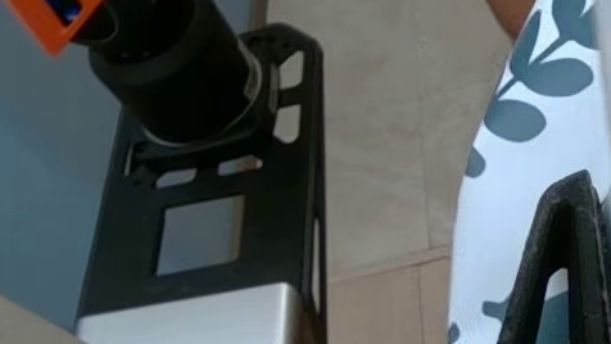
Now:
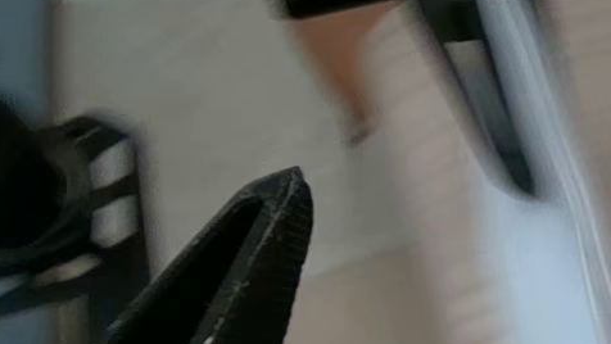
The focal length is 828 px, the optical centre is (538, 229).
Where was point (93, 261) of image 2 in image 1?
[268, 155]
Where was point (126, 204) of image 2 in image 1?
[298, 110]
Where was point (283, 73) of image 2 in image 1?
[469, 36]
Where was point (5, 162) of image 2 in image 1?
[196, 46]
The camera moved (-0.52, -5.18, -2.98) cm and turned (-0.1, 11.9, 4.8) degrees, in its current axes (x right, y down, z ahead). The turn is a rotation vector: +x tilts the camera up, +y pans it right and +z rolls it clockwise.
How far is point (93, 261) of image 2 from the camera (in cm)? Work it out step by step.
In image 1: (268, 155)
Lens distortion: small
Corrected for the turn = (268, 155) rotated by (0.1, -11.9, -4.8) degrees = (55, 179)
Shift in y = 179 − 261 = -82 px
Pixels from centre = 179 − 229 = -50 px
Depth = (focal length × move down − pixels from centre × move ahead) ÷ shift = (828 × (-5.18) − (-50) × (-2.98)) ÷ (-82) = (-4289.04 − 149) ÷ (-82) = -4438.04 ÷ (-82) = 54.1 cm
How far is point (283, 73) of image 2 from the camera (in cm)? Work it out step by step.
In image 1: (469, 36)
Lens distortion: small
Corrected for the turn = (469, 36) rotated by (0.1, -11.9, -4.8) degrees = (273, 40)
Shift in y = 40 − 73 = -33 px
Pixels from centre = 40 − 229 = -189 px
Depth = (focal length × move down − pixels from centre × move ahead) ÷ shift = (828 × (-5.18) − (-189) × (-2.98)) ÷ (-33) = (-4289.04 − 563.22) ÷ (-33) = -4852.26 ÷ (-33) = 147.0 cm
